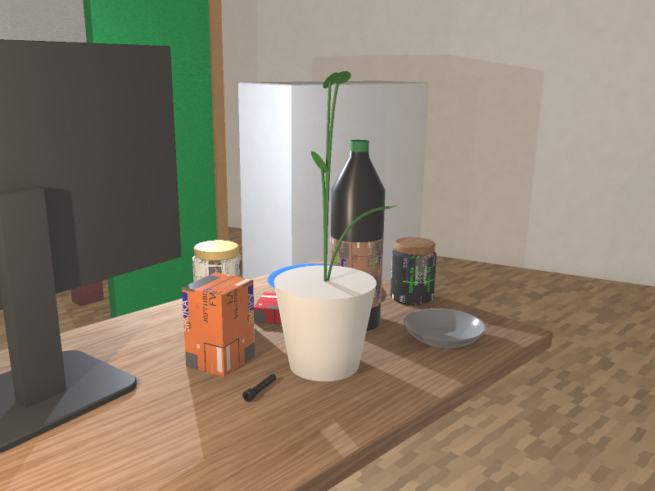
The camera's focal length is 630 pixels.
Operator: Tell me the depth offset from the box seen at (219, 323) to the bottle seen at (368, 231). (in inches) Number only.
Robot: 5.2
Operator: Tell me the depth offset from the point at (336, 294) to the bowl seen at (444, 327). (in inches) Number only.
Robot: 8.3
Operator: Tell me the depth offset from the point at (115, 156) to the point at (375, 204). (in inches) Number only.
Robot: 5.5
Operator: Tell me the depth offset from the point at (467, 335) to the point at (310, 264). (in inches) Number only.
Robot: 11.9
